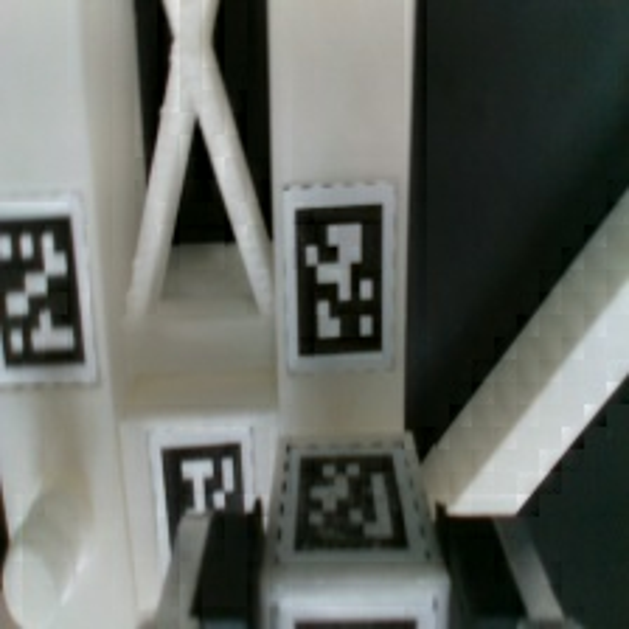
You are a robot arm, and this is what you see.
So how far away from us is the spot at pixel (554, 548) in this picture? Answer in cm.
22.9 cm
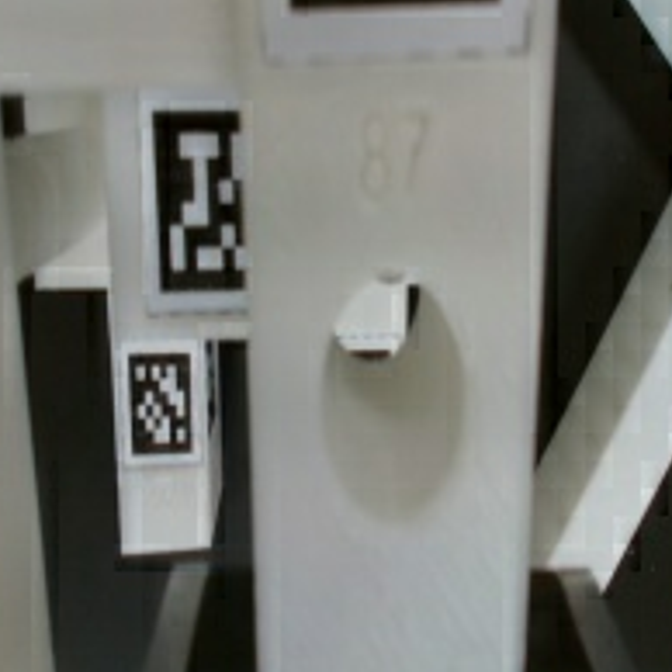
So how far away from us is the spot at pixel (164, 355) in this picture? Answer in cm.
18.9 cm
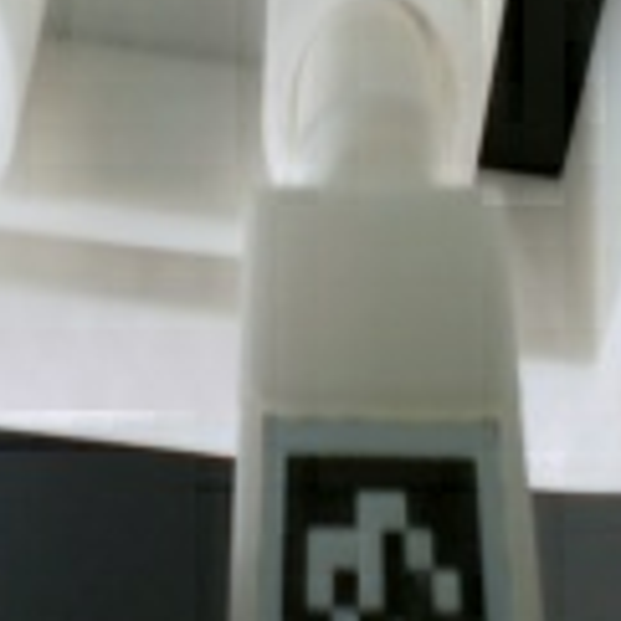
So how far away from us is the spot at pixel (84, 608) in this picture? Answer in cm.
21.3 cm
